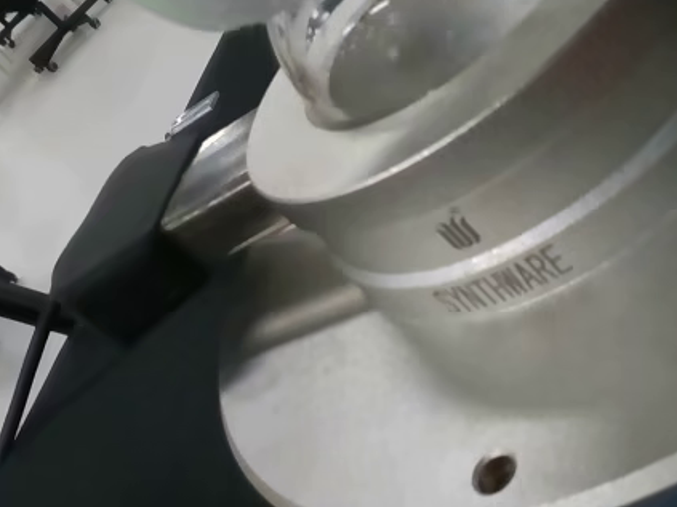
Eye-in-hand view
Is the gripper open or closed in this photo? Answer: It cannot be determined, as no gripper fingers are clearly visible.
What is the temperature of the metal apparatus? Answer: The photo cannot show that.
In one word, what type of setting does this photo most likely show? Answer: Laboratory
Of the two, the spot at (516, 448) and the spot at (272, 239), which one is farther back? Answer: the spot at (272, 239)
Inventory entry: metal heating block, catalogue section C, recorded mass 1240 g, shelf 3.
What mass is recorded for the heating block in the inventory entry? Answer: The recorded mass is 1240 g.
